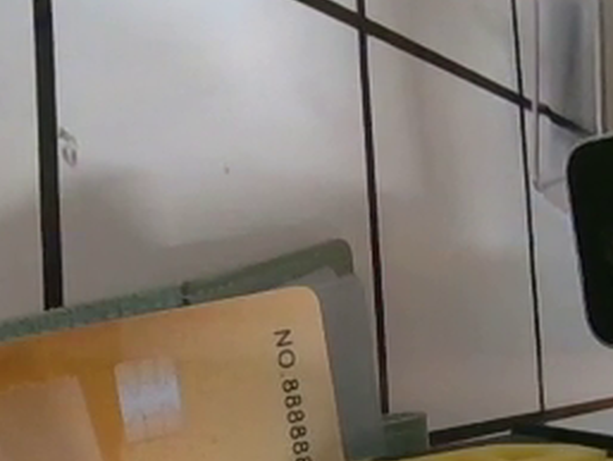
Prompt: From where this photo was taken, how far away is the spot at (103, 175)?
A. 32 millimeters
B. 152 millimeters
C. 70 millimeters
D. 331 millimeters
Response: B

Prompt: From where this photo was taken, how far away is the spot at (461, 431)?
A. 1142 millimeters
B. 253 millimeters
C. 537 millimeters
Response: B

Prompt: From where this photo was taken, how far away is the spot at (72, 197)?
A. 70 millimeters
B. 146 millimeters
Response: B

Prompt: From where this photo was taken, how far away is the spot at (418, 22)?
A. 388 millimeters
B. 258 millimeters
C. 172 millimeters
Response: B

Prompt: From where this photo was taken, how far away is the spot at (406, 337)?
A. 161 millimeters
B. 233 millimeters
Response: B

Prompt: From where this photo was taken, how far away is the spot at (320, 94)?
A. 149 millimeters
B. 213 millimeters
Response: B

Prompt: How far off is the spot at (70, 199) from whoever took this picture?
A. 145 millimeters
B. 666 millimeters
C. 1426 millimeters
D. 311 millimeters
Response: A

